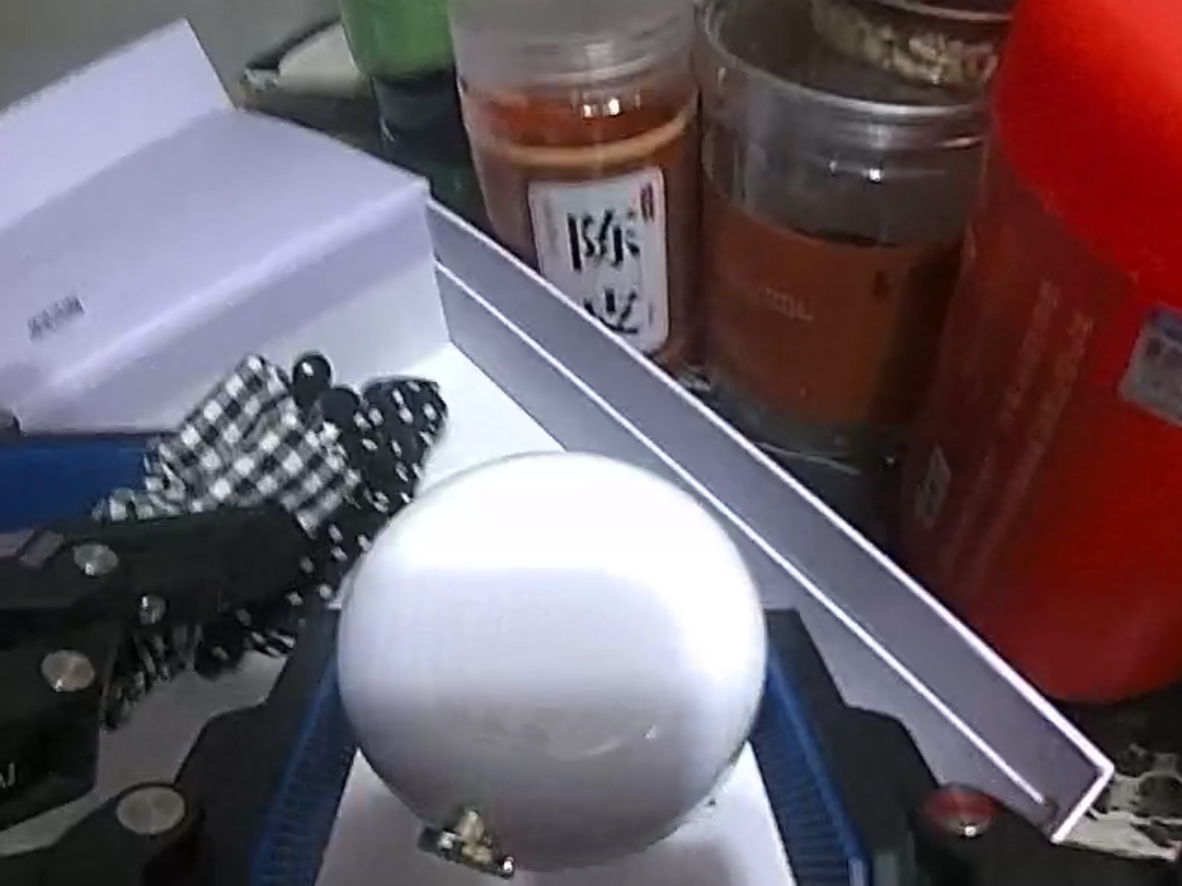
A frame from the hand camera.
Does the white ball have a width larger than 10 centimeters?
No
